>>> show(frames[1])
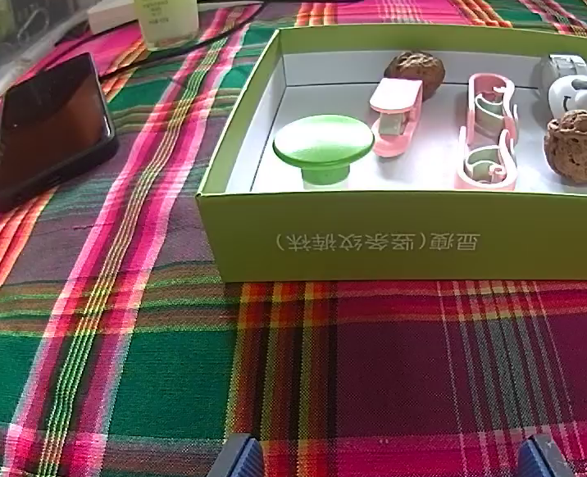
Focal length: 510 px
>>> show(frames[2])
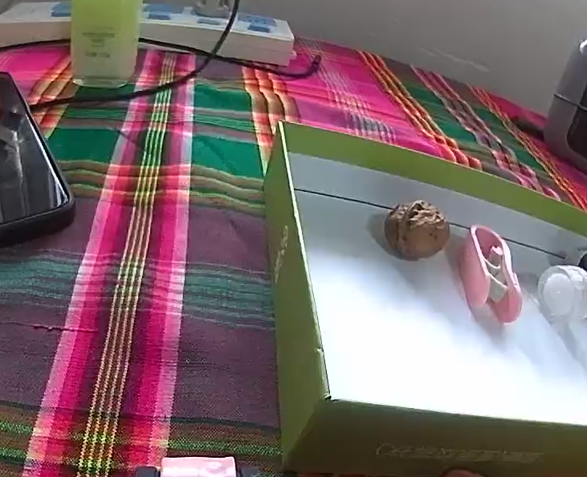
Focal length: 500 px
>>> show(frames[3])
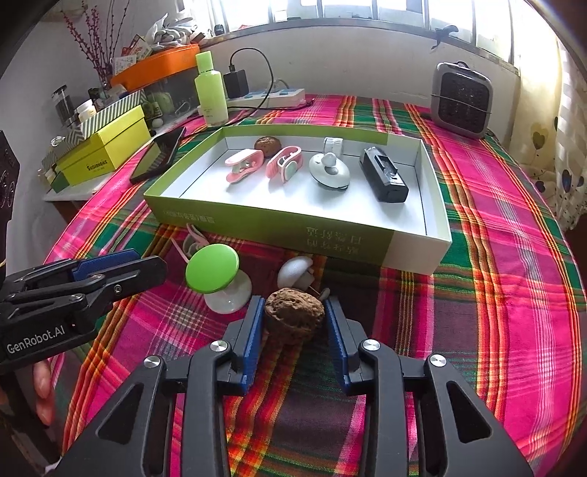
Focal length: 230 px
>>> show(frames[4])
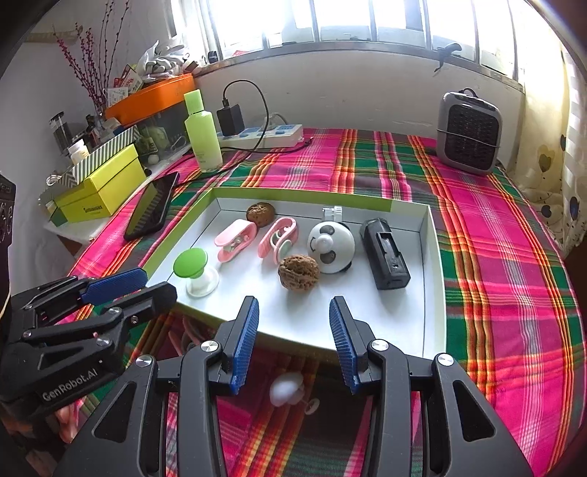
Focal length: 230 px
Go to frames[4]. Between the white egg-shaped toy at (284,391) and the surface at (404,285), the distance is 0.12 m.
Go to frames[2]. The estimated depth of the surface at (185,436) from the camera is 0.13 m.
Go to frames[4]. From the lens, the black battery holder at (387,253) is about 0.17 m away.
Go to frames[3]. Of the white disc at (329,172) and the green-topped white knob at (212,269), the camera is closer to the green-topped white knob.
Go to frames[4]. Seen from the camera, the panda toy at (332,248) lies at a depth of 0.18 m.
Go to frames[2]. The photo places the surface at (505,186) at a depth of 0.24 m.
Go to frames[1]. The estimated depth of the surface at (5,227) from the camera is 0.22 m.
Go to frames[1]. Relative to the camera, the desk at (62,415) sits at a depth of 0.14 m.
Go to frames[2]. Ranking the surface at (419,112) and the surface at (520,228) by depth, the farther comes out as the surface at (419,112).
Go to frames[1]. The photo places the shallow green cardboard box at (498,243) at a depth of 0.14 m.
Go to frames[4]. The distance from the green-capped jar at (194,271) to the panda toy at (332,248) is 0.11 m.
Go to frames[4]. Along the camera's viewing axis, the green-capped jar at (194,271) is 0.17 m out.
